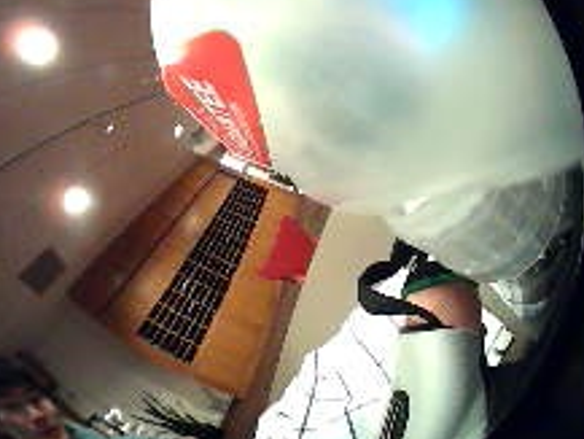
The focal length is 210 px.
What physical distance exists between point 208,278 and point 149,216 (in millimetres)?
1639

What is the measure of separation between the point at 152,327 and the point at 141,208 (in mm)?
2129

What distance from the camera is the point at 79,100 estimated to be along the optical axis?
3.624ft

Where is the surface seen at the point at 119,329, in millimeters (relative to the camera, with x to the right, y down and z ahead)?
(-2218, 1714, 2113)

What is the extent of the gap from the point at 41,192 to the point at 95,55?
159.9 centimetres

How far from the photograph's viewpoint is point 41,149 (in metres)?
0.92

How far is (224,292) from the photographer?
3.15 metres

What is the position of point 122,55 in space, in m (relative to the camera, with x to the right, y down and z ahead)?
(-1.785, -1.810, 1.302)

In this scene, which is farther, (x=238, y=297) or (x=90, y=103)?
(x=238, y=297)

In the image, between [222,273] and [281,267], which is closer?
[281,267]

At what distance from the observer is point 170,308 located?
2640 millimetres

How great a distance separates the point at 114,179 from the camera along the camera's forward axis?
2.18 m

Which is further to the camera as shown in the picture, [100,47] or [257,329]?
[257,329]

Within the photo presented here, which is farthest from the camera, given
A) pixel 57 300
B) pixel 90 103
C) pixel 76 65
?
pixel 57 300

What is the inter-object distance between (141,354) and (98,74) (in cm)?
356.1

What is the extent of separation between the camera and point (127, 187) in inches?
100.64

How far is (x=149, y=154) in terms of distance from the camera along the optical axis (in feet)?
8.95

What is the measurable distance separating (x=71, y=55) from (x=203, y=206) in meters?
3.42

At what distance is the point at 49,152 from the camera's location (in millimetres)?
1028

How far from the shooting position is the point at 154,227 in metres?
3.23

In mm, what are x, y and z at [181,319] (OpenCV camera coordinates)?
(-1476, 1524, 2626)

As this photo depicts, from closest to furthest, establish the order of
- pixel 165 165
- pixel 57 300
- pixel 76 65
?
pixel 76 65 → pixel 57 300 → pixel 165 165

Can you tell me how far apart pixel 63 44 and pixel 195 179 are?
3.69 metres
